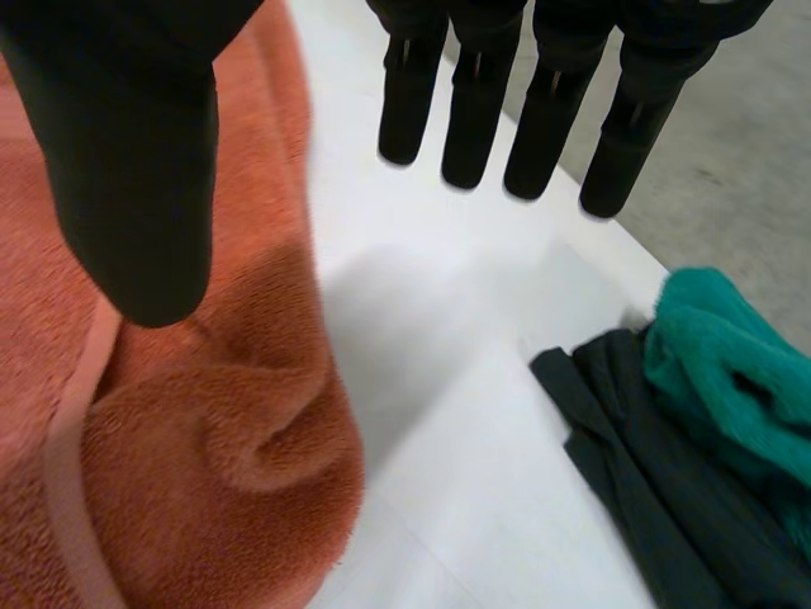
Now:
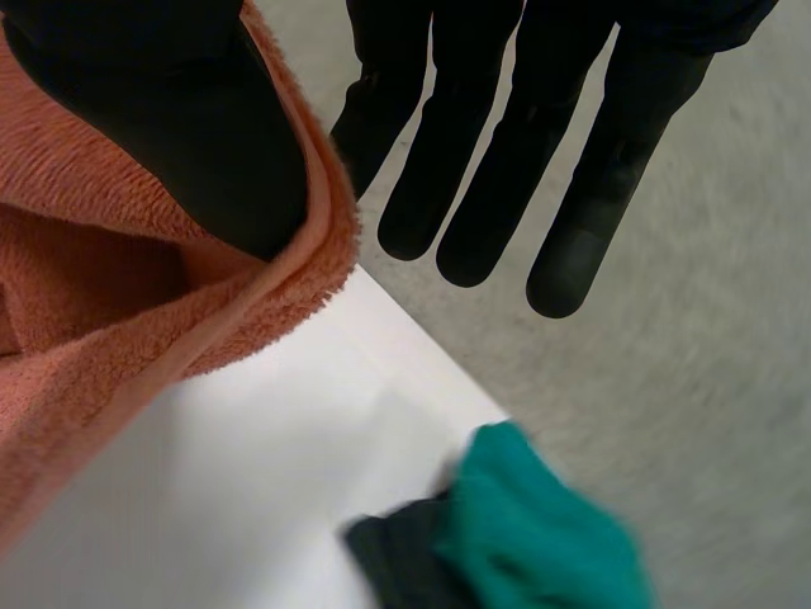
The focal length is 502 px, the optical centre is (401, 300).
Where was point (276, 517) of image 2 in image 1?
[469, 338]
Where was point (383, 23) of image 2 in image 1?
moved
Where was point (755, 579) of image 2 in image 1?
out of view
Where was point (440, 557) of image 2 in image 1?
[647, 384]
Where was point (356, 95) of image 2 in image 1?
moved
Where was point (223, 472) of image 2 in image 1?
[414, 292]
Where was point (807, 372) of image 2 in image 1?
out of view
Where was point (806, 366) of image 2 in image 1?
out of view
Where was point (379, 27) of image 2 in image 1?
moved
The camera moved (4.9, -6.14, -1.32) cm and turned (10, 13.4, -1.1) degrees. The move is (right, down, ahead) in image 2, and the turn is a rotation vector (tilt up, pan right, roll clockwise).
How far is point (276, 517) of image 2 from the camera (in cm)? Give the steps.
Same point in image 1: (469, 338)
Lens distortion: small
Corrected for the turn = (469, 338) rotated by (-10, -13.4, 1.1) degrees = (349, 428)
Parallax in y = 428 - 517 = -89 px
Pixels from centre = 428 - 300 = 128 px
Depth = (focal length · move down - pixels from centre · move ahead) / parallax = (502 · (-6.14) - 128 · (-1.32)) / (-89) = (-3082.28 - (-168.96)) / (-89) = -2913.32 / (-89) = 32.7 cm
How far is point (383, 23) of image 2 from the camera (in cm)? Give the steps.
Same point in image 1: it moved, so can't triangulate
Estimated depth ≈ 11.5 cm
